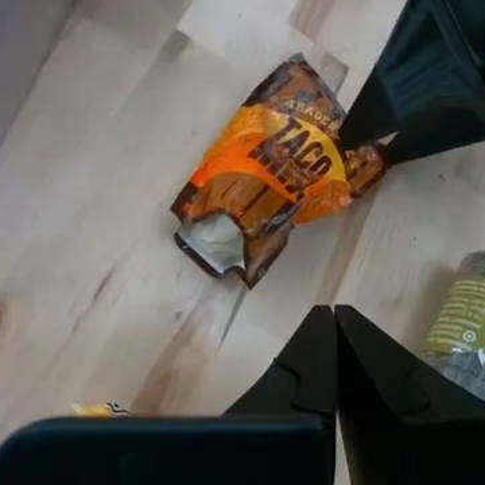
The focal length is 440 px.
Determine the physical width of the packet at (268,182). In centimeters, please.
5.6cm.
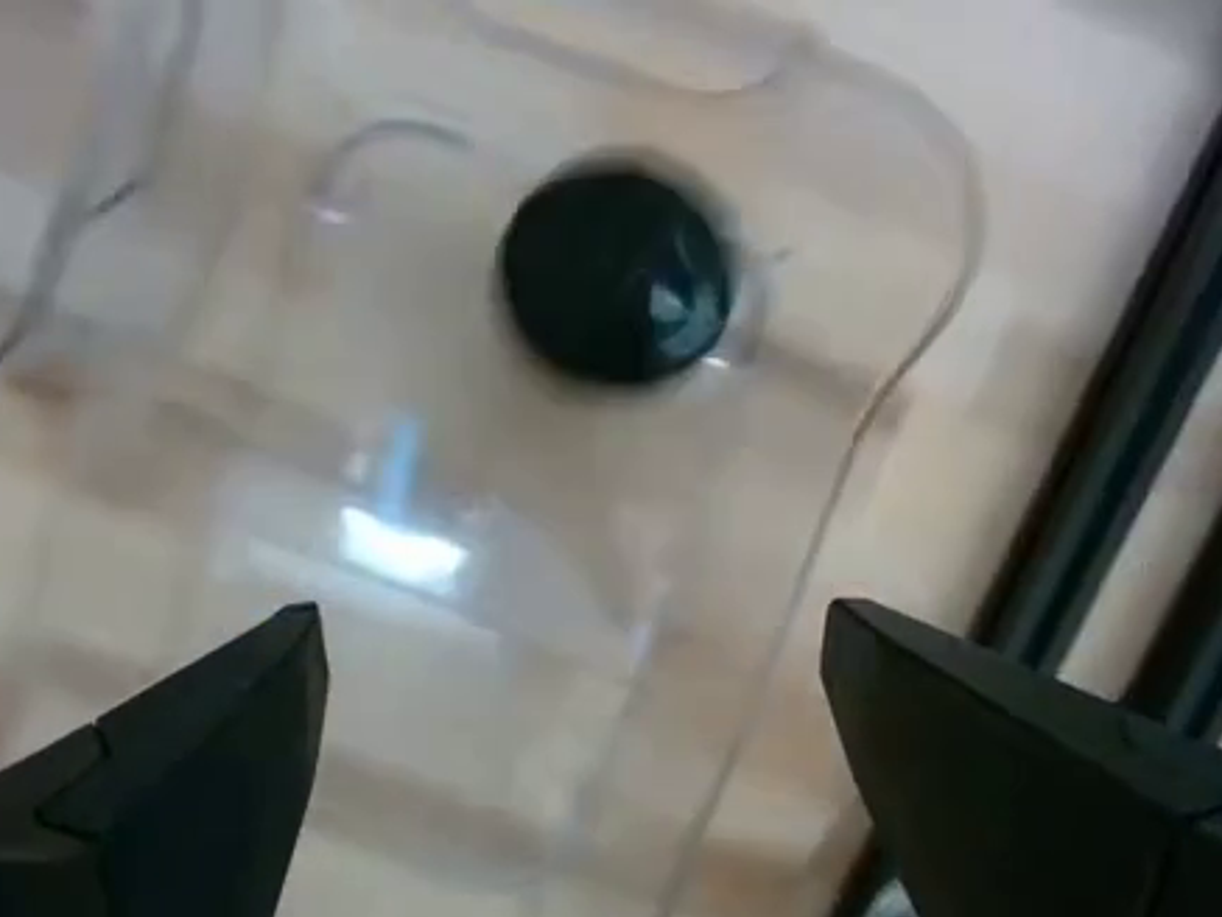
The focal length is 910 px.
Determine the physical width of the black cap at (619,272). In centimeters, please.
4.6cm.
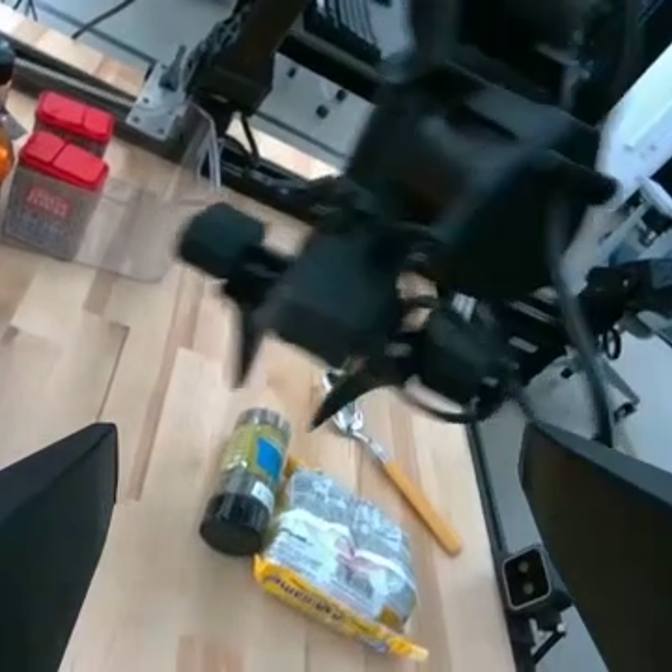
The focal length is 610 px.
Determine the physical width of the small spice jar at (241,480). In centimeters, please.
4.8cm.
